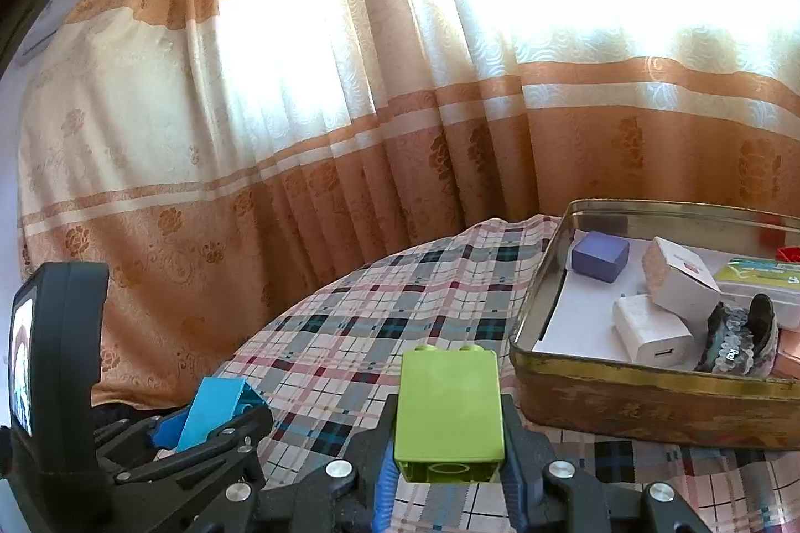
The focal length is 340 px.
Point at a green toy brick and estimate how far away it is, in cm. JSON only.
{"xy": [448, 412], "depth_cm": 9.7}
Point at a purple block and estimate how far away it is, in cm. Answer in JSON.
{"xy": [601, 255], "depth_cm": 24.2}
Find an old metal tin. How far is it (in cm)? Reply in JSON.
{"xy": [692, 406], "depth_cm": 11.4}
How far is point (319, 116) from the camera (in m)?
0.652
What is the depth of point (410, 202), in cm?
57.9
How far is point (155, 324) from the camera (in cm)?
70.3
